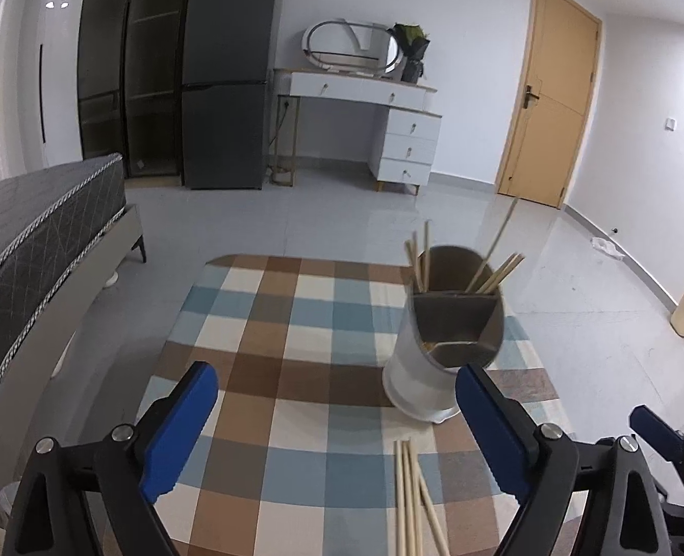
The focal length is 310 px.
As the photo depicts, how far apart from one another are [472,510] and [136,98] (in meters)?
2.15

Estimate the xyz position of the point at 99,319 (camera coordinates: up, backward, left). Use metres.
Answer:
(-0.131, -0.786, 0.781)

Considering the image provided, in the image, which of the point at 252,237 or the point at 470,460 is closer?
the point at 470,460

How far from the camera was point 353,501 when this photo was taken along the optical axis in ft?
0.83

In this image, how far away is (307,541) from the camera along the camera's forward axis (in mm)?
212

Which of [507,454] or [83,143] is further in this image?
[83,143]

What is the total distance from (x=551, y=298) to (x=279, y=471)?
1.42 metres

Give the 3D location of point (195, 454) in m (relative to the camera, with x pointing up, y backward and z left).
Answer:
(-0.184, -0.265, 0.153)

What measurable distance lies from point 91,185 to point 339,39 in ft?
5.75

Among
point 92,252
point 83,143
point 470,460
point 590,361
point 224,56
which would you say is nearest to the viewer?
point 470,460

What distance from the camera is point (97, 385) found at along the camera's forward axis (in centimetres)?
61.0

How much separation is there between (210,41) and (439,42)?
152.7cm

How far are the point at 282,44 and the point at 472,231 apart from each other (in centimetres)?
170.3

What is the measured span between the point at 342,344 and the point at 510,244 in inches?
61.86

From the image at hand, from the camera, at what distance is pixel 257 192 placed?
1723 mm

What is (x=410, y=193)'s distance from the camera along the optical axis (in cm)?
203.6

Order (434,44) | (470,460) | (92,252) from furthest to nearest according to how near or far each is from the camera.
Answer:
1. (434,44)
2. (92,252)
3. (470,460)

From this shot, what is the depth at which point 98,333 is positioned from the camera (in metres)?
0.74

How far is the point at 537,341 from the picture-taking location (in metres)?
0.99

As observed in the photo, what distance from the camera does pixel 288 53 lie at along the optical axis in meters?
1.67

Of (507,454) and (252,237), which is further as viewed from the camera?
(252,237)

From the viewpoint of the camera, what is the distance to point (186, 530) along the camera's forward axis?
0.20 metres

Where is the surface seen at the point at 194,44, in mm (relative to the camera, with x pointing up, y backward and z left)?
(1210, -1158, 749)
